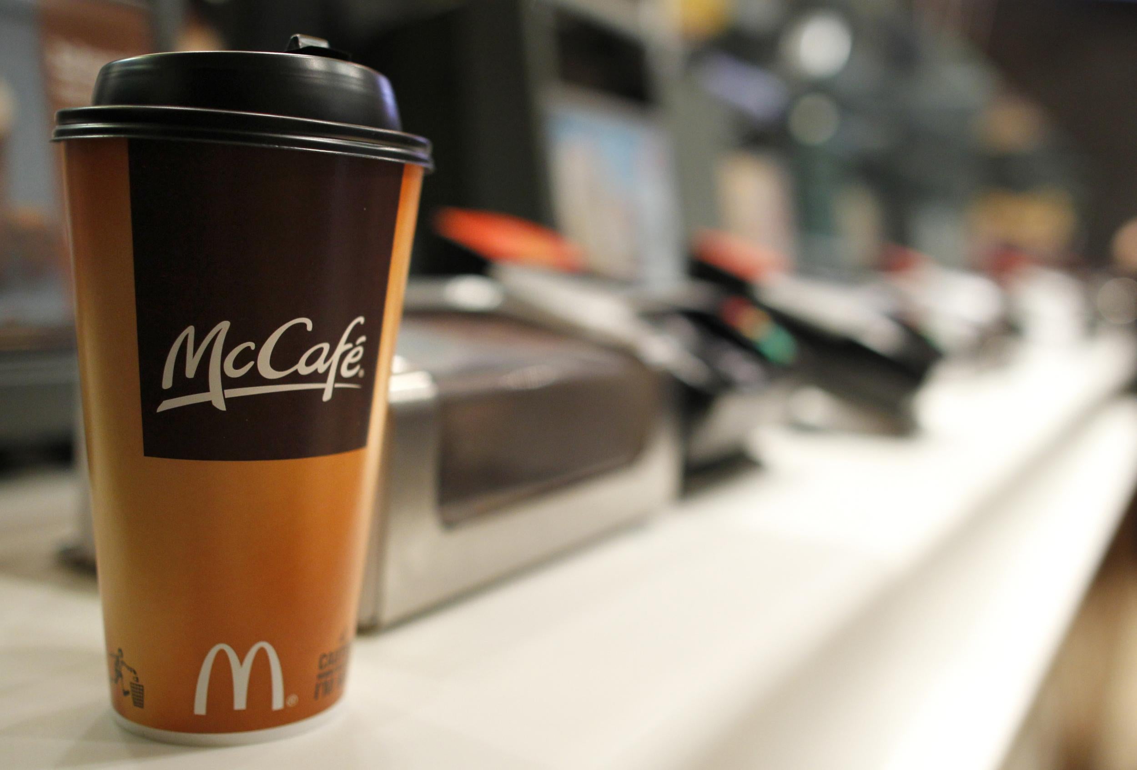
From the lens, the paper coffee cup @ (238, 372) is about 289 mm away.
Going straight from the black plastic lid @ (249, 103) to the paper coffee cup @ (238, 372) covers 63 mm.
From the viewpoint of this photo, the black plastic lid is 279 mm away.
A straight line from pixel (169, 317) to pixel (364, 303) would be 47 mm long.
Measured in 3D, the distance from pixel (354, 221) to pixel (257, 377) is 45 mm.
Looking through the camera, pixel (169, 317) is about 285 mm away.
